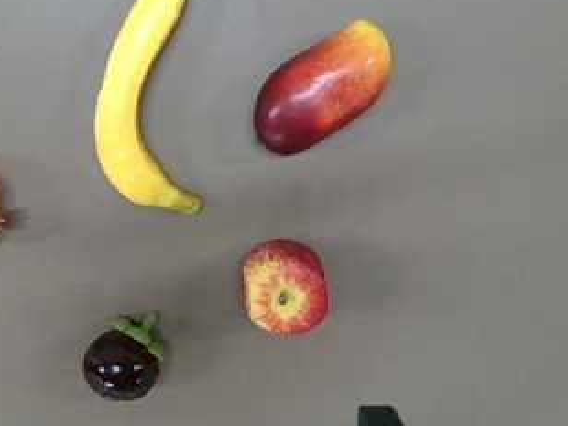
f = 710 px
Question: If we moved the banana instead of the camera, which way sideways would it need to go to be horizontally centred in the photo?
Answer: right

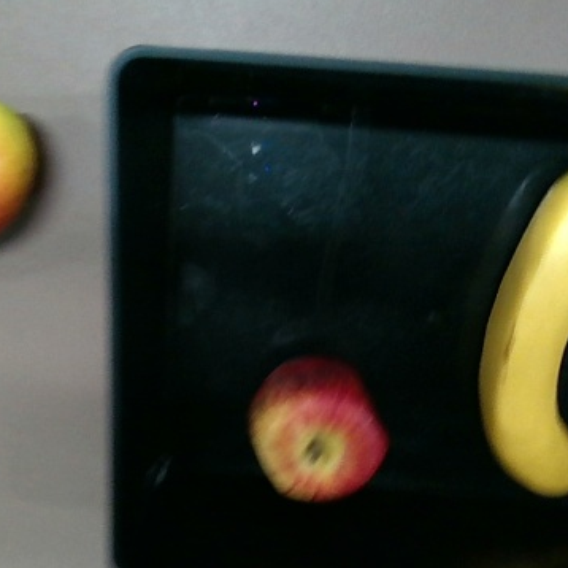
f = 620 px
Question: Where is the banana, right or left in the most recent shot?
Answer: right

